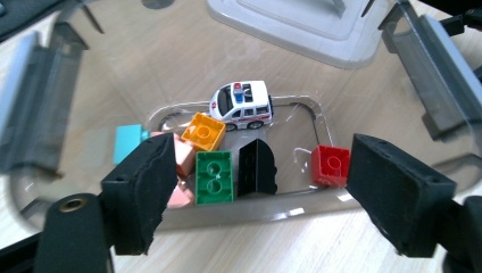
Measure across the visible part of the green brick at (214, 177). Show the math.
Physical size: about 3.2 cm
Opposite edges: (196, 177), (232, 177)
Size in pixels = 232 - 196 = 36 px
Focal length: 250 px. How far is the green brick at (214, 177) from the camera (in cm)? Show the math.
Distance = focal length * physical size / size in pixels = 250 * 3.2 / 36 = 22.2 cm
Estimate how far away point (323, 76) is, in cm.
30.4
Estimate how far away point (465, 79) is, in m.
0.14
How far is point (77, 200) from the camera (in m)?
0.07
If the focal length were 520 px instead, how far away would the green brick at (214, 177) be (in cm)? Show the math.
Distance = focal length * physical size / size in pixels = 520 * 3.2 / 36 = 46.2 cm
